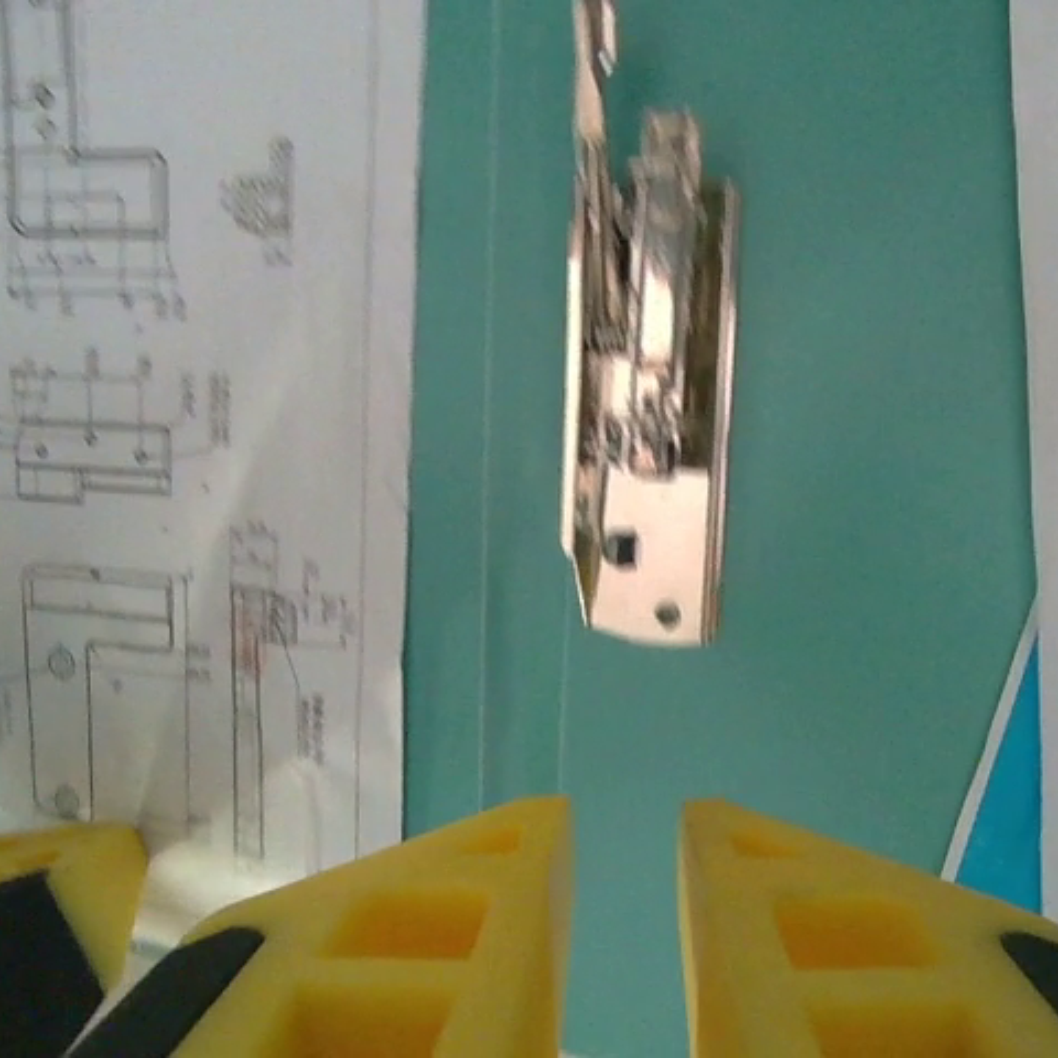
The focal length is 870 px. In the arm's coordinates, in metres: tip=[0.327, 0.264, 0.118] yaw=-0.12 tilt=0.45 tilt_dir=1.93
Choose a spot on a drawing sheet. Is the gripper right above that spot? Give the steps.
Drawing sheet: at (166, 186)
Where the gripper would land: (723, 651)
Gap right in the picture ~ -0.139 m
Gap up in the picture ~ 0.110 m
Picture right, in the arm's axes = (cos(yaw), sin(yaw)) = (cos(-0.12), sin(-0.12)) = (0.993, -0.120)
Picture up, in the arm's axes = (-sin(yaw), cos(yaw)) = (0.120, 0.993)
Move = gap right * picture right + gap up * picture up = -0.139 * (0.993, -0.120) + 0.110 * (0.120, 0.993) = (-0.125, 0.126) m
Target = tip + move = (0.327, 0.264) + (-0.125, 0.126) = (0.202, 0.390) m
Length of the move = sqrt((-0.125)**2 + 0.126**2) = 0.177 m
Lined up (within 0.02 m)? 0.177 >= 0.02, so no
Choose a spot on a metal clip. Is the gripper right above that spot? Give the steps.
Metal clip: at (651, 307)
Where the gripper would land: (723, 651)
Gap right in the picture ~ -0.014 m
Gap up in the picture ~ 0.073 m
Picture right, in the arm's axes = (cos(yaw), sin(yaw)) = (cos(-0.12), sin(-0.12)) = (0.993, -0.120)
Picture up, in the arm's axes = (-sin(yaw), cos(yaw)) = (0.120, 0.993)
Move = gap right * picture right + gap up * picture up = -0.014 * (0.993, -0.120) + 0.073 * (0.120, 0.993) = (-0.005, 0.074) m
Target = tip + move = (0.327, 0.264) + (-0.005, 0.074) = (0.322, 0.338) m
Length of the move = sqrt((-0.005)**2 + 0.074**2) = 0.074 m
Lined up (within 0.02 m)? 0.074 >= 0.02, so no
